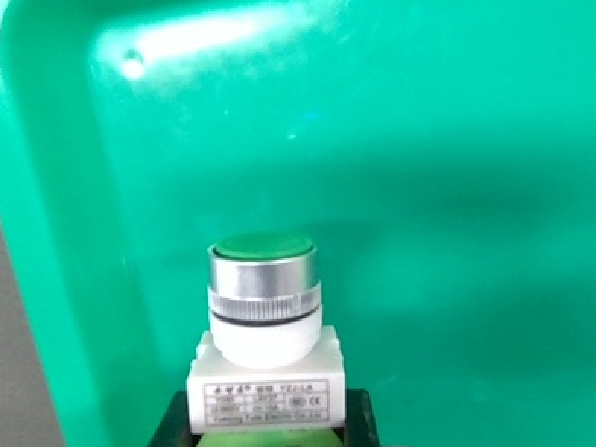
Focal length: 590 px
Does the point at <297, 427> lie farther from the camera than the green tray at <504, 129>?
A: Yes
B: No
B
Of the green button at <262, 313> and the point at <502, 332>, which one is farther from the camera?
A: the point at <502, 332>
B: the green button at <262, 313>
A
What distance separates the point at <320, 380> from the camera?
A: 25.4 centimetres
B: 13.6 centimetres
B
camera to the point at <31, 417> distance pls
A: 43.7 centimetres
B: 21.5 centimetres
B
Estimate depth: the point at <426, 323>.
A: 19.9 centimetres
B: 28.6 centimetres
A
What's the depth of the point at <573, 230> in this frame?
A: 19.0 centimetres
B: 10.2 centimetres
A
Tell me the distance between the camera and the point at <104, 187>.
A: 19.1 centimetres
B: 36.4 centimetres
A
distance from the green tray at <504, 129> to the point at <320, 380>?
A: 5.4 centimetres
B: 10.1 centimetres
B
